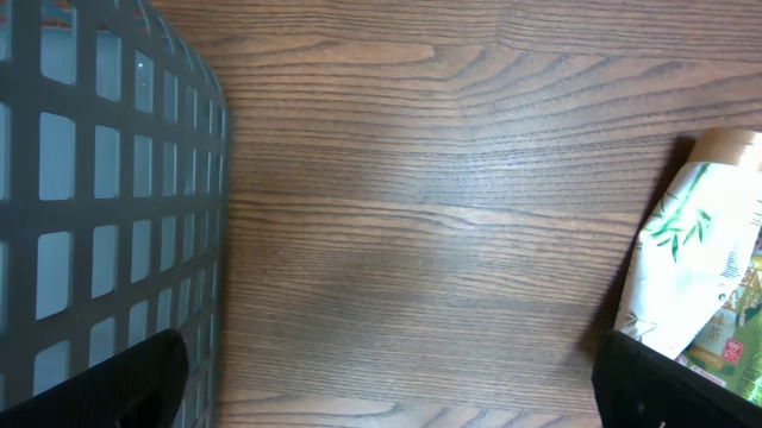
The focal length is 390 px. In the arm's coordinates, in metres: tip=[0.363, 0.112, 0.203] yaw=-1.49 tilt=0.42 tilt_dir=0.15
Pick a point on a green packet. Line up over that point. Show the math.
Green packet: at (723, 352)
Spot straight below the gripper: (389, 249)
Error right in the image ≈ 0.236 m
Error up in the image ≈ -0.065 m
Image right, in the arm's axes = (cos(yaw), sin(yaw)) = (cos(-1.49), sin(-1.49)) = (0.081, -0.997)
Image up, in the arm's axes = (-sin(yaw), cos(yaw)) = (0.997, 0.081)
Move = error right × image right + error up × image up = 0.236 × (0.081, -0.997) + (-0.065) × (0.997, 0.081) = (-0.046, -0.241) m
Target = tip + move = (0.363, 0.112) + (-0.046, -0.241) = (0.317, -0.129) m
Length of the move = √((-0.046)² + (-0.241)²) = 0.245 m
Lined up before moving (within 0.02 m)? 0.245 ≥ 0.02, so no
